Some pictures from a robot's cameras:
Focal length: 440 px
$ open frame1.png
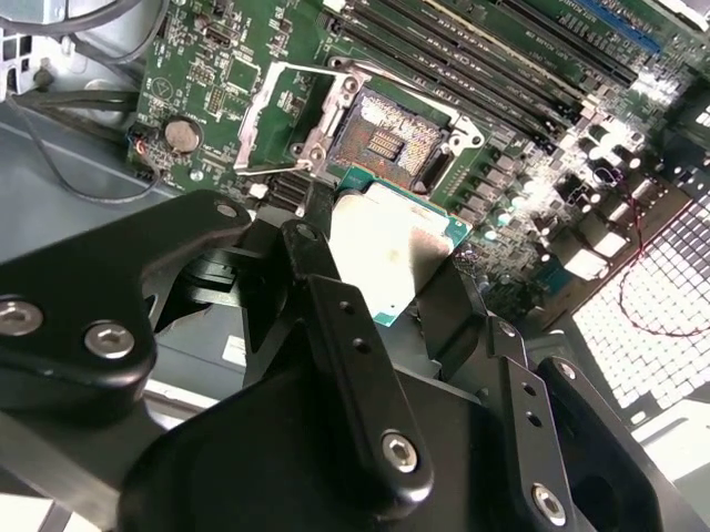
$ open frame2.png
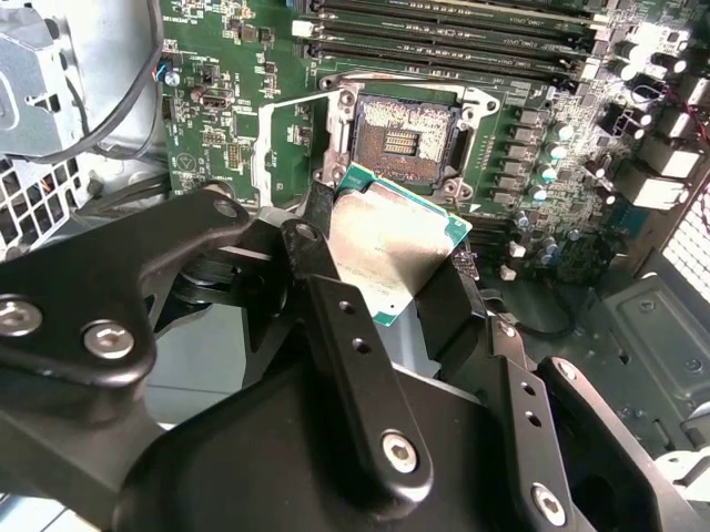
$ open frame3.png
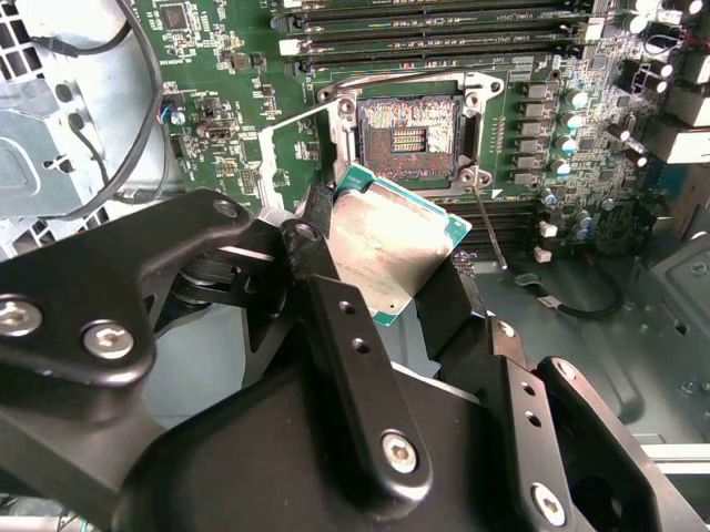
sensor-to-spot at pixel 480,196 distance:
28.1 cm
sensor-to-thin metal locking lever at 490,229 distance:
25.1 cm
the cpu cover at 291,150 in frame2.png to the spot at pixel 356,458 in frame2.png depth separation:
20.9 cm
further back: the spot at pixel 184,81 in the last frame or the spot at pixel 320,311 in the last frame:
the spot at pixel 184,81 in the last frame
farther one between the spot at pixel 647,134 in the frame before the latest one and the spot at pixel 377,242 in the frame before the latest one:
the spot at pixel 647,134 in the frame before the latest one
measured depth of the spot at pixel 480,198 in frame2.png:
28.6 cm
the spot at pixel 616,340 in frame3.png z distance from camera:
24.7 cm
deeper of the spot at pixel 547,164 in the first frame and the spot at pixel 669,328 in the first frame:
the spot at pixel 547,164 in the first frame
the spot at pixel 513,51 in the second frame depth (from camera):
23.2 cm
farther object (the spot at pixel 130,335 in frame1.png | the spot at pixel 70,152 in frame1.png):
the spot at pixel 70,152 in frame1.png
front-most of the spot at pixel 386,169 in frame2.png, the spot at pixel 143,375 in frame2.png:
the spot at pixel 143,375 in frame2.png
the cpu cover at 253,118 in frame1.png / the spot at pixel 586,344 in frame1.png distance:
25.0 cm
